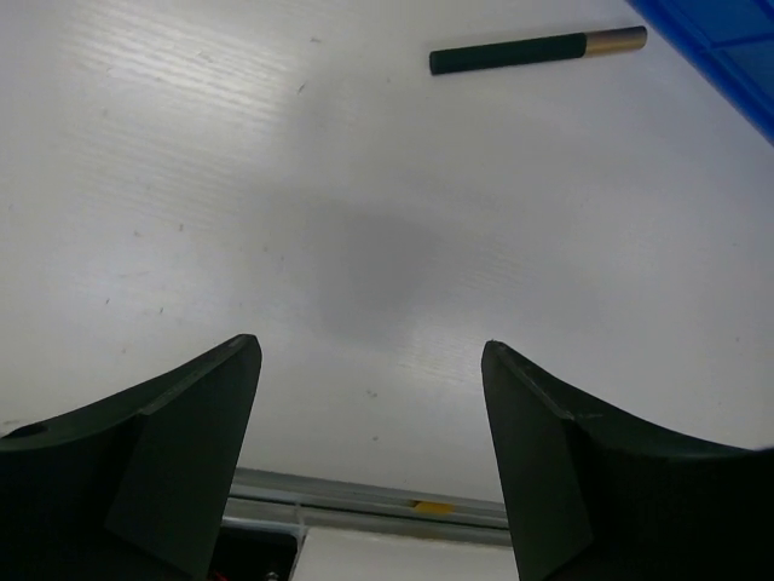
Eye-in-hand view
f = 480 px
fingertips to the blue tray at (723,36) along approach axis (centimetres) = 20
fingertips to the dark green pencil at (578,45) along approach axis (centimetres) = 21
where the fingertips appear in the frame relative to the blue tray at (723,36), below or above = below
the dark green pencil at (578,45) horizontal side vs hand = right
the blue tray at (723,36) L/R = right
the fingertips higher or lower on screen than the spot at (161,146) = lower
